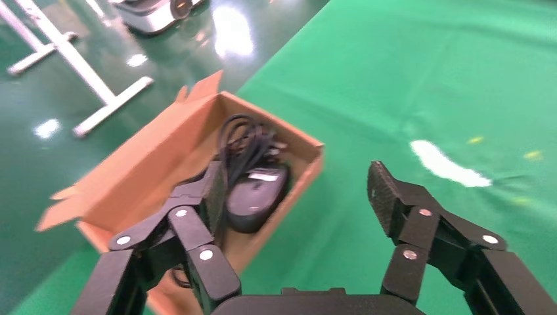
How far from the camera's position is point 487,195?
1.091 feet

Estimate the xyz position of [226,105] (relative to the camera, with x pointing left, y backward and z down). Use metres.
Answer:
(0.074, -0.406, -0.078)

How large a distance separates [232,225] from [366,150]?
20.1 centimetres

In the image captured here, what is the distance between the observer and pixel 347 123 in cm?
41.2

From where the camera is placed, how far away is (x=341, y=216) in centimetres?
34.2

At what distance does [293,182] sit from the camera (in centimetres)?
36.0

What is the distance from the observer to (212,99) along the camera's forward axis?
0.386m

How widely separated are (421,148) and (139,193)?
368mm

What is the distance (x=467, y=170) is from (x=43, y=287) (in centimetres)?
53.5

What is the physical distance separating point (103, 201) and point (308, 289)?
0.820ft

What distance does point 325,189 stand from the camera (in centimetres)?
36.2

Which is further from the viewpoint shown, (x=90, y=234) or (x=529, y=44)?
(x=529, y=44)

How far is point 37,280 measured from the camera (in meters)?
0.345

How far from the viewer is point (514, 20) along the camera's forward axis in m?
0.479

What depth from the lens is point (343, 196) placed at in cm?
35.5

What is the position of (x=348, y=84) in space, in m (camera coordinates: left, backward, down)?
(-0.109, -0.450, -0.121)

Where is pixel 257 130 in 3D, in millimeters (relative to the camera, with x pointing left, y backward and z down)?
(27, -367, -39)

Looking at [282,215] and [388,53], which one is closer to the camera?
[282,215]

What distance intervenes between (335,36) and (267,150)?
0.283 meters

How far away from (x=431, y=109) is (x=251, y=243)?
1.023ft
